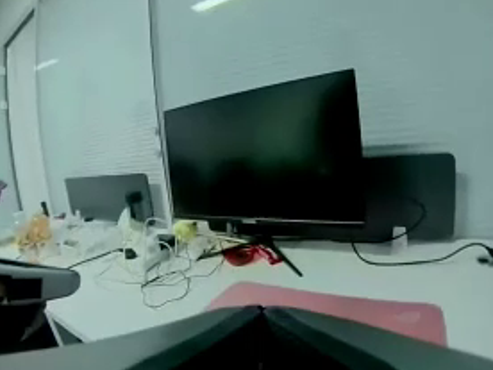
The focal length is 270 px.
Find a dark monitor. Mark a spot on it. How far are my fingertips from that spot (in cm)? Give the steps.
Where the fingertips would meet: pixel (242, 303), depth ≈ 10.7 cm
Dark monitor: pixel (275, 154), depth ≈ 67.9 cm
Forward = object depth − fingertip depth = 67.9 − 10.7 = 57.2 cm
Right of the fingertips ≈ 4.9 cm
Down from the fingertips ≈ -11.0 cm
Total distance = √(forward² + right² + down²) = √(57.2² + 4.9² + (-11.0)²) = 58.5 cm
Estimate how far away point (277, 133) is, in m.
0.669
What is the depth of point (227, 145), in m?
0.747
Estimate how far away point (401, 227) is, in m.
0.691
